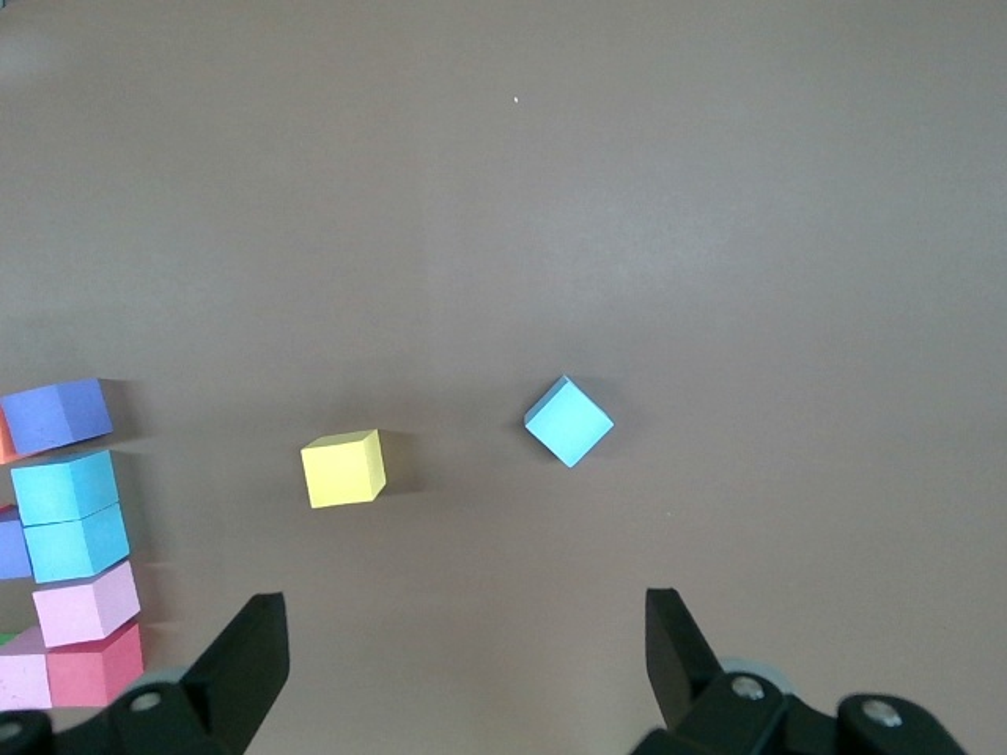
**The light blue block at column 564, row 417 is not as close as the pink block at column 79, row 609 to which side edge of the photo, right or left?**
left

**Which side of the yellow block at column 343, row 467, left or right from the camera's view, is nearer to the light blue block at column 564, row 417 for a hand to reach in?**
right

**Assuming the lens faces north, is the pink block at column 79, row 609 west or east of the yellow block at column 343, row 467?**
west

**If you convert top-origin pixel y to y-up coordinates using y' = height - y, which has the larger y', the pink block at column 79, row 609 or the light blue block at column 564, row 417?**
the light blue block

